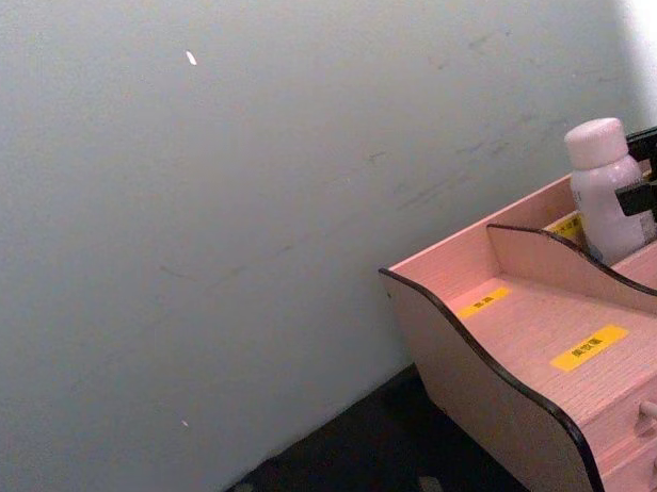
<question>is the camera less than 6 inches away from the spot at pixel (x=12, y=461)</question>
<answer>no</answer>
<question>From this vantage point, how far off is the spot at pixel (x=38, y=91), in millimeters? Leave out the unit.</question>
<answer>338</answer>
